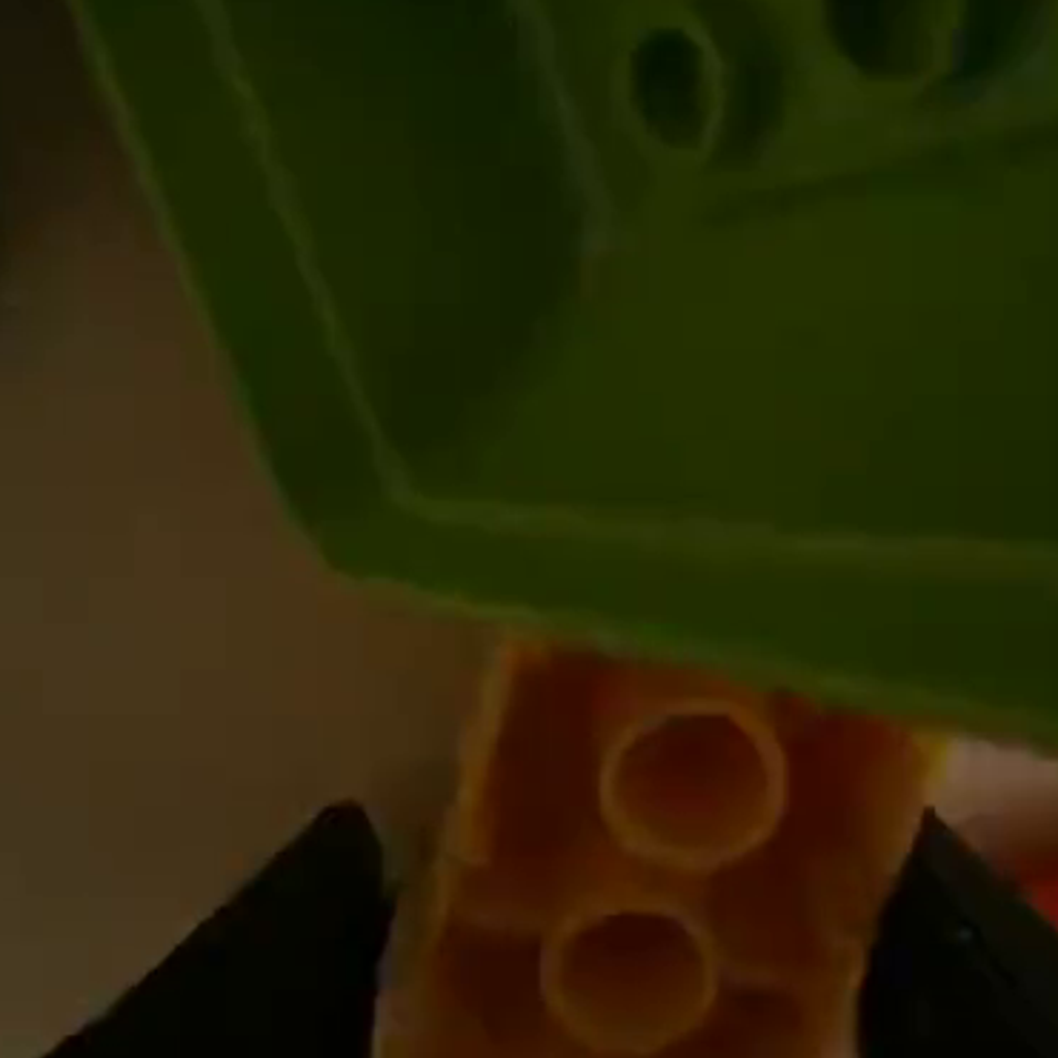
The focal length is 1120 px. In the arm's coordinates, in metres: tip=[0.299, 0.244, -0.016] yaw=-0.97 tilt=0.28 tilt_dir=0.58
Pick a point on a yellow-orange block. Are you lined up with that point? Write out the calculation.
Yellow-orange block: at (661, 899)
Spot straight below the gripper: (622, 856)
Offset right in the image ~ 0.003 m
Offset up in the image ~ 0.008 m, ignoring height (the point only appears below the landing spot because of the viewpoint)
Image right, in the arm's axes = (cos(yaw), sin(yaw)) = (cos(-0.97), sin(-0.97)) = (0.565, -0.825)
Image up, in the arm's axes = (-sin(yaw), cos(yaw)) = (0.825, 0.565)
Move = offset right * image right + offset up * image up = 0.003 * (0.565, -0.825) + 0.008 * (0.825, 0.565) = (0.008, 0.002) m
Goal = tip + move = (0.299, 0.244) + (0.008, 0.002) = (0.307, 0.246) m
Distance to move = sqrt(0.008**2 + 0.002**2) = 0.008 m
Lined up (within 0.02 m)? 0.008 < 0.02, so yes
